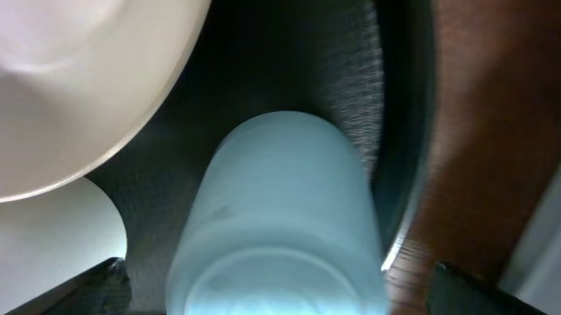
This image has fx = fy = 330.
The three-part move needed to put the fingertips on the round white plastic cup @ x=274, y=275 is 0 millimetres to the left, 16 millimetres up and 15 millimetres back.
